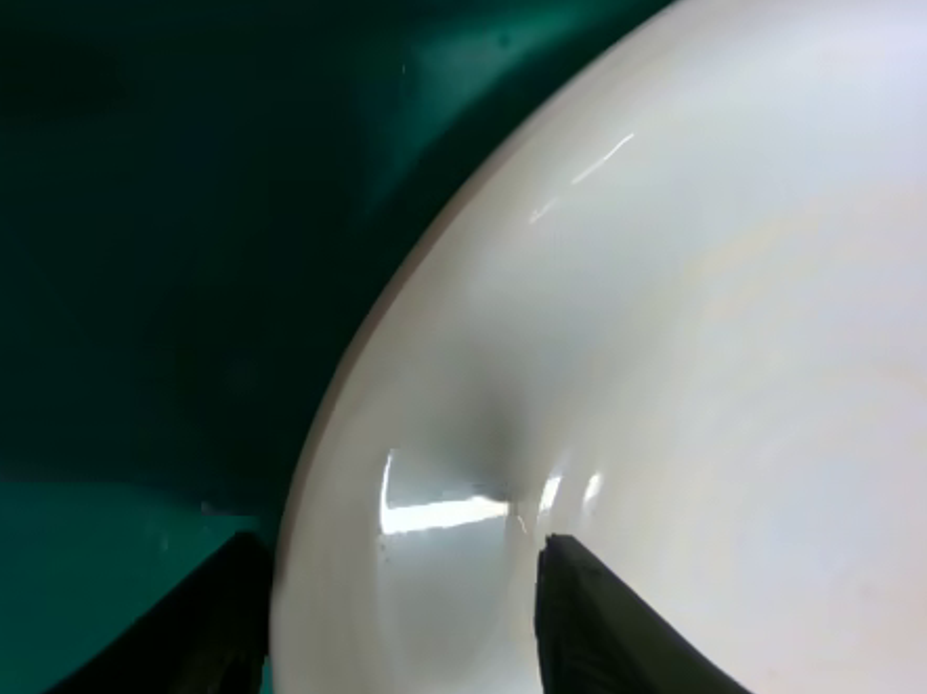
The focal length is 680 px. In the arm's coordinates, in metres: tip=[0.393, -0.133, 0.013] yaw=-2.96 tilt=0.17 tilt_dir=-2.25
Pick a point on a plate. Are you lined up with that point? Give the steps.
Plate: pixel (739, 367)
Spot straight below the gripper: (395, 544)
Gap right in the picture ≈ 0.050 m
Gap up in the picture ≈ 0.025 m
Picture right, in the arm's axes = (cos(yaw), sin(yaw)) = (cos(-2.96), sin(-2.96)) = (-0.984, -0.181)
Picture up, in the arm's axes = (-sin(yaw), cos(yaw)) = (0.181, -0.984)
Move = gap right * picture right + gap up * picture up = 0.050 * (-0.984, -0.181) + 0.025 * (0.181, -0.984) = (-0.045, -0.034) m
Target = tip + move = (0.393, -0.133) + (-0.045, -0.034) = (0.348, -0.167) m
Distance to move = sqrt((-0.045)^2 + (-0.034)^2) = 0.056 m
Lined up (within 0.02 m)? 0.056 >= 0.02, so no
